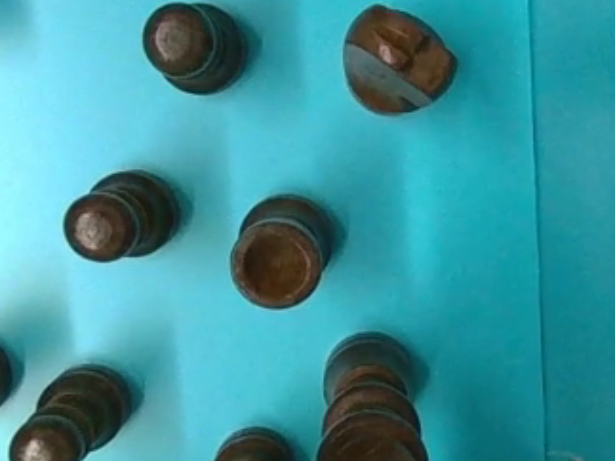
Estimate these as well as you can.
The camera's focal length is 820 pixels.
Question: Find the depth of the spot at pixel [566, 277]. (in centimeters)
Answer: 13 centimeters

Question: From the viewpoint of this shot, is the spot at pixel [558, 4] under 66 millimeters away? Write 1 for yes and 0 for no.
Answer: 0

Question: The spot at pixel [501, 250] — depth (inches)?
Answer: 6 inches

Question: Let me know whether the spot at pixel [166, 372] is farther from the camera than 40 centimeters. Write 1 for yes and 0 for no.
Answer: 0

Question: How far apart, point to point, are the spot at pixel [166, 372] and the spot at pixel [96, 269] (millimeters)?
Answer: 23 millimeters

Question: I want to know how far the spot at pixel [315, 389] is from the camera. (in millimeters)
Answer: 156 millimeters

